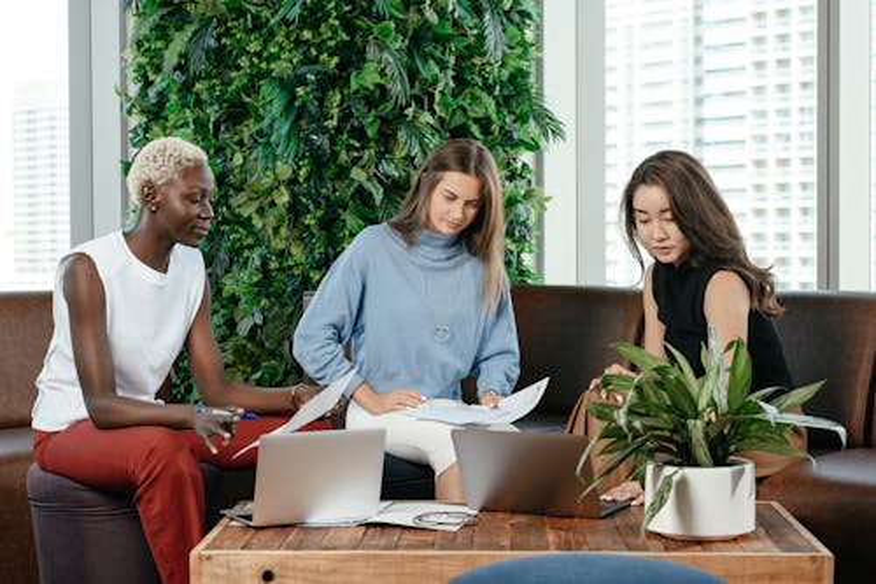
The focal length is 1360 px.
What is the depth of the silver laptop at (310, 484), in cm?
252.9
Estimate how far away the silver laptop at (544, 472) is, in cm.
257.6
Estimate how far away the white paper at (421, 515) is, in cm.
264.5
